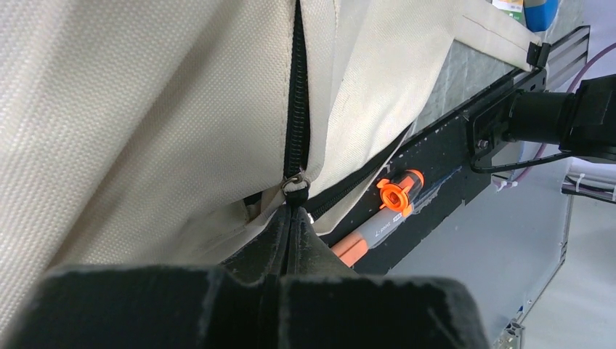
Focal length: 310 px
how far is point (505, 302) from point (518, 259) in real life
Around 8.8 centimetres.
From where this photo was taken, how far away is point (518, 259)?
58.1 centimetres, roughly.
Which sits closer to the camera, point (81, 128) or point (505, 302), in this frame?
Going with point (81, 128).
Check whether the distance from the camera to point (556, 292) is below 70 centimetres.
No
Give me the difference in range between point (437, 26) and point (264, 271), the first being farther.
About 14.6 centimetres further away.
